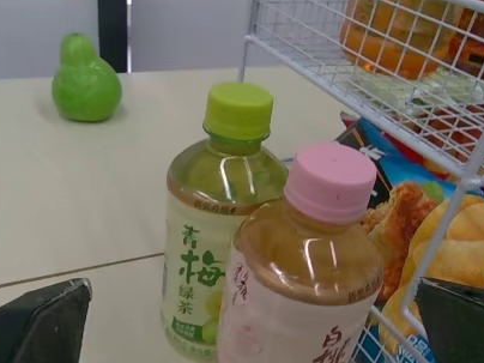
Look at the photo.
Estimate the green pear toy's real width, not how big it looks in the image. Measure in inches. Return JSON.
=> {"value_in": 2.7}
